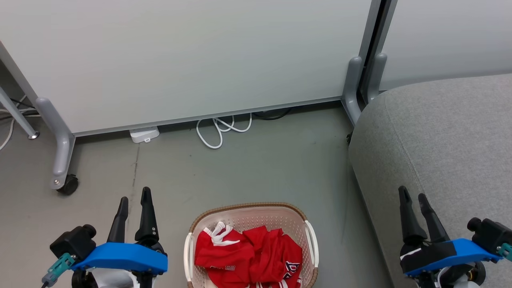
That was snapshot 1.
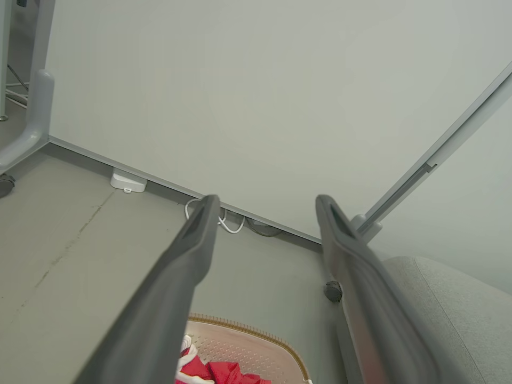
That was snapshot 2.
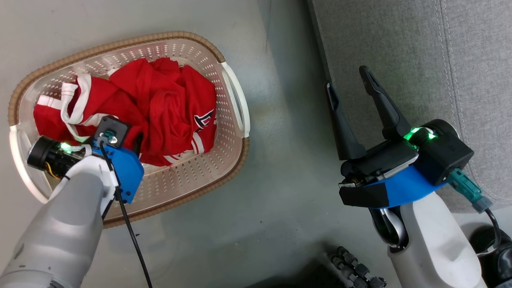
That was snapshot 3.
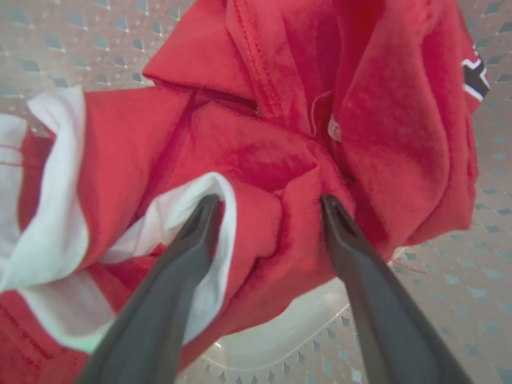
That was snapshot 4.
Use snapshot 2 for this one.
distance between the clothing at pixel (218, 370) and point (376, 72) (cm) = 70.5
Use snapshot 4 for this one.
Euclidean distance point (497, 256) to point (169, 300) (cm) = 15.1
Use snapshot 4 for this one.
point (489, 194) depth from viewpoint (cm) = 13.8
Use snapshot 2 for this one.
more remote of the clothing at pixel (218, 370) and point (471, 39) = point (471, 39)
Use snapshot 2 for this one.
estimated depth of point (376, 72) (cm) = 58.7
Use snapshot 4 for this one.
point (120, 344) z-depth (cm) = 5.8
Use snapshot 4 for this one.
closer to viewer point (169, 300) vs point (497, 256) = point (169, 300)
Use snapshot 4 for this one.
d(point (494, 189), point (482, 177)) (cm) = 1.3
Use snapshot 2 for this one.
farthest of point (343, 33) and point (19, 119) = point (19, 119)
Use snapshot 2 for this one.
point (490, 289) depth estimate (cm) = 60.1
